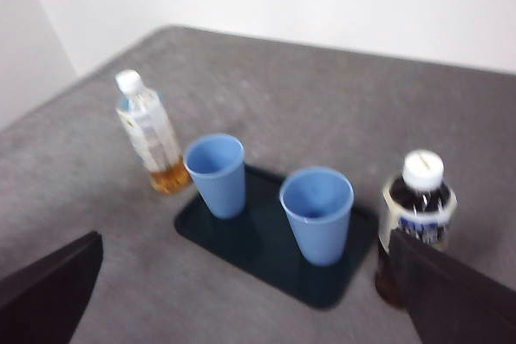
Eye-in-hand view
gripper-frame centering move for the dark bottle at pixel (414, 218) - 5.7 inches right and 4.3 inches down
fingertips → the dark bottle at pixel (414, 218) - 10.4 inches
